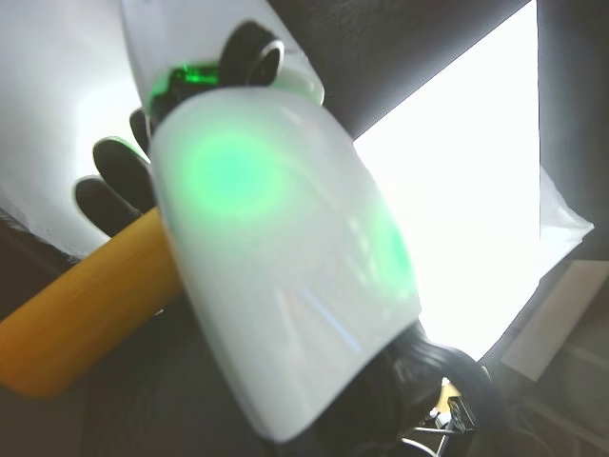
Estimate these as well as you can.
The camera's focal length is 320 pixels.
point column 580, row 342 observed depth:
1.71 m.
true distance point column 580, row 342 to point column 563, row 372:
0.20 m.
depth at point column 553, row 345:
1.73 m.
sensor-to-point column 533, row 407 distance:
1.68 m.
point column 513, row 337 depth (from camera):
1.79 m.
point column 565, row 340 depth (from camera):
1.72 m.
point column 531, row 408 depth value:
1.68 m.
